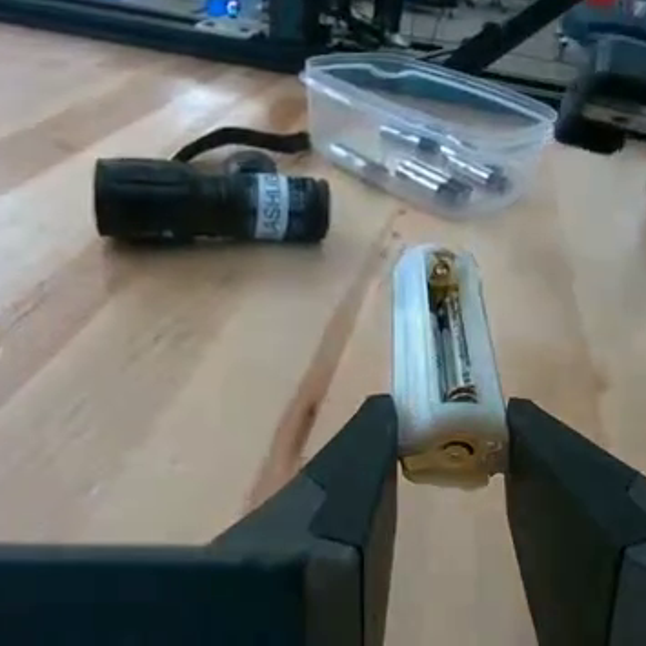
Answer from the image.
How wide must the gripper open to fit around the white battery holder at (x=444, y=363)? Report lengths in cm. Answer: approximately 1.8 cm
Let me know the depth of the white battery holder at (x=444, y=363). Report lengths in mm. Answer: approximately 105 mm
